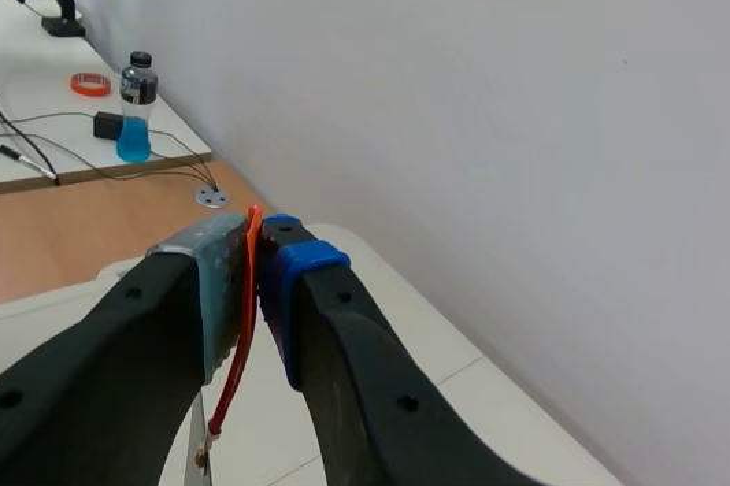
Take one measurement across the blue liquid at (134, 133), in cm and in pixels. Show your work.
Real size ≈ 8.9 cm
Edges: (134, 118), (134, 162)
Size in the image = 162 - 118 = 44 px
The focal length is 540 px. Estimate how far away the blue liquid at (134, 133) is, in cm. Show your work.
Depth = focal length * real size / size in the image = 540 * 8.9 / 44 = 109.2 cm
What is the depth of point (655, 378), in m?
0.60
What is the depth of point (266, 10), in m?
0.98
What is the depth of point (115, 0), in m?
1.45
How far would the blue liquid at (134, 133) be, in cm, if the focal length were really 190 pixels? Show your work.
Depth = focal length * real size / size in the image = 190 * 8.9 / 44 = 38.4 cm
